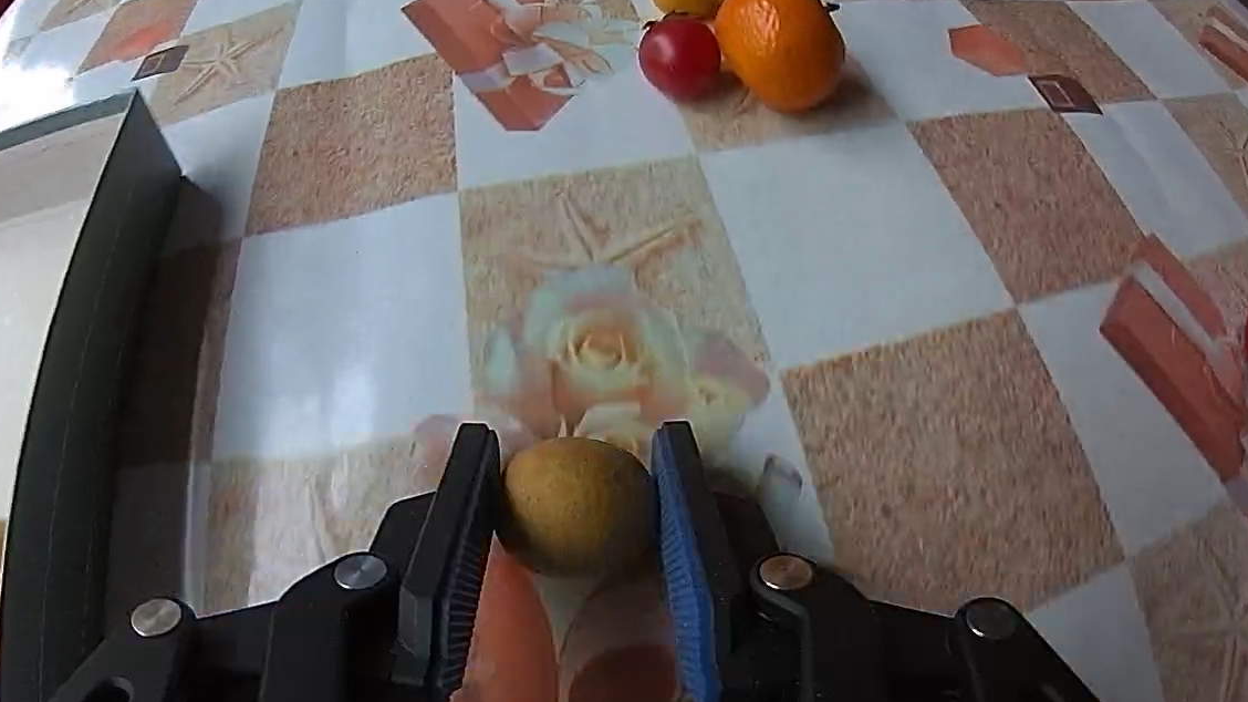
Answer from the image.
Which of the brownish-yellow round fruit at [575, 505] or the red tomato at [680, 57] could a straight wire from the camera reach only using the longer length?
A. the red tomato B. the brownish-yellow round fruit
A. the red tomato

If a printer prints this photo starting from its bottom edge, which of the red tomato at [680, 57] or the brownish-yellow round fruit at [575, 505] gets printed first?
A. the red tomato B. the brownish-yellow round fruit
B. the brownish-yellow round fruit

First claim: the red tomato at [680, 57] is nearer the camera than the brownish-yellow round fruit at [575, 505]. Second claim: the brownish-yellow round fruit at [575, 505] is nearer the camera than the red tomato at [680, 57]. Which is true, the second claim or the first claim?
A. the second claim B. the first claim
A. the second claim

